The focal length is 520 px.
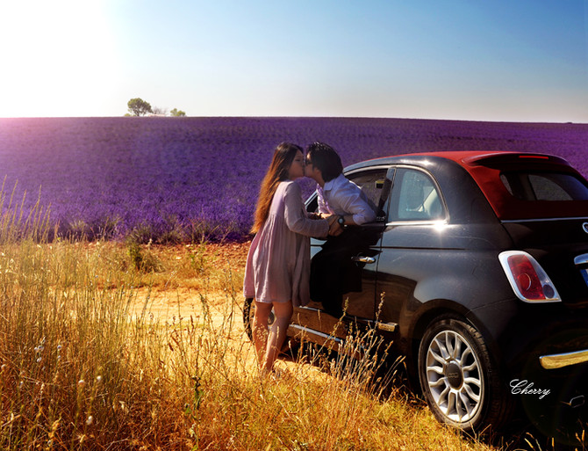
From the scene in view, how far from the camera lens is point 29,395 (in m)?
2.85

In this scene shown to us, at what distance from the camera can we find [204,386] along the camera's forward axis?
3.14m

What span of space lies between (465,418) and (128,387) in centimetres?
203

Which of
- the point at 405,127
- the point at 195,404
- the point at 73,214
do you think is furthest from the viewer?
the point at 405,127

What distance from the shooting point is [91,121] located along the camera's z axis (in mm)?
37125

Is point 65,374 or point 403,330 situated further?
point 403,330

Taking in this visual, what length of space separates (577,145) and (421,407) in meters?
25.3

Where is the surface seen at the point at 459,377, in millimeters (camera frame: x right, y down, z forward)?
(1009, 926, 3191)

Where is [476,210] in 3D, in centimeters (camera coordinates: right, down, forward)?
(115, -9, 332)

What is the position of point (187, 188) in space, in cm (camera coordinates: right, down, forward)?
(-353, -122, 1734)

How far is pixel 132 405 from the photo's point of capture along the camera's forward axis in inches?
117

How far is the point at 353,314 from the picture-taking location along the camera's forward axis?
4.11 m

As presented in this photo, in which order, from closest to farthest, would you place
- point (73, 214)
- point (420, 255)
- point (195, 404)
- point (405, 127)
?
point (195, 404), point (420, 255), point (73, 214), point (405, 127)

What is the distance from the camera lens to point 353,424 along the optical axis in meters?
2.93

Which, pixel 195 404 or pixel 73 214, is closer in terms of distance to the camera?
pixel 195 404

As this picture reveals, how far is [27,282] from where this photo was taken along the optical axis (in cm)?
349

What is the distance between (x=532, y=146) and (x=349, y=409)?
2506 cm

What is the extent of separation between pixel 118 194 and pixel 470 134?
784 inches

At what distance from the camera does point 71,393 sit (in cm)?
287

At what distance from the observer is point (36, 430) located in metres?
2.73

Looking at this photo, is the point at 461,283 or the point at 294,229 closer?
the point at 461,283

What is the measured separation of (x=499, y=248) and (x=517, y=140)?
87.4 ft

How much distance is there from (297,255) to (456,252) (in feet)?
4.69
